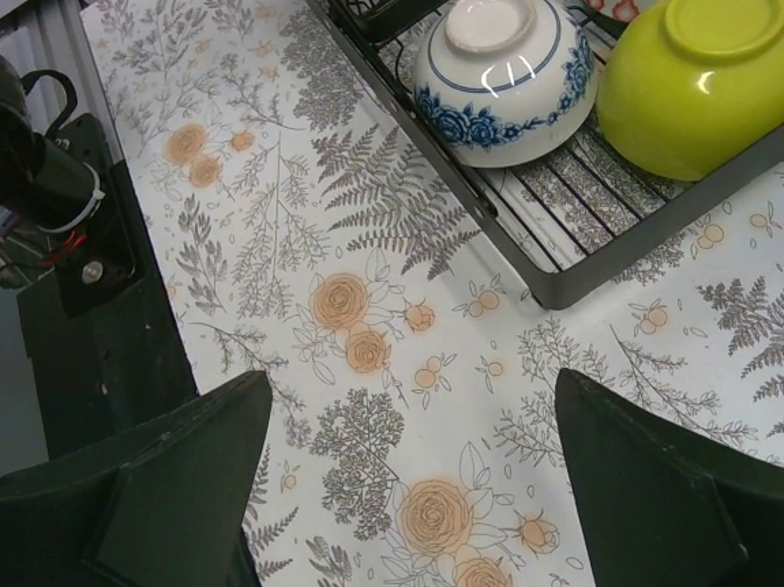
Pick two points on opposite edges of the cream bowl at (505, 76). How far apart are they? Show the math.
Actual size ≈ 9.6 cm
Edge pixels: (452, 9), (560, 144)
Size in pixels = √((560 - 452)² + (144 - 9)²) = 173 px
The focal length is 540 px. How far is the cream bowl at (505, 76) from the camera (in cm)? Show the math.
Depth = focal length × actual size / size in pixels = 540 × 9.6 / 173 = 30.0 cm
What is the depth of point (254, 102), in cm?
43.7
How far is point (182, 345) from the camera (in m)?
0.376
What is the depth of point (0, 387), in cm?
40.8
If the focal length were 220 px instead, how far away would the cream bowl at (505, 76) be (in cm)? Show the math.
Depth = focal length × actual size / size in pixels = 220 × 9.6 / 173 = 12.2 cm
